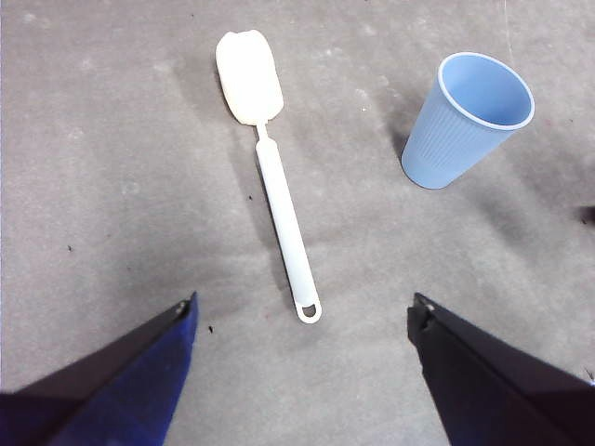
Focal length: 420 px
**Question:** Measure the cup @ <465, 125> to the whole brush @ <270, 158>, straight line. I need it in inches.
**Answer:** 6.3in

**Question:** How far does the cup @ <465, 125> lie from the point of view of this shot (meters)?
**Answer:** 0.325m

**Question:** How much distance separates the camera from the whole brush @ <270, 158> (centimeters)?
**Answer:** 37.0cm

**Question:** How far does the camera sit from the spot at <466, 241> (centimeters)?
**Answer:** 39.6cm

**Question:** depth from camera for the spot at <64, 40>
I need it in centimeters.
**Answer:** 41.9cm

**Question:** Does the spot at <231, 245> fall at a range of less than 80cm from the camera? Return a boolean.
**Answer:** True

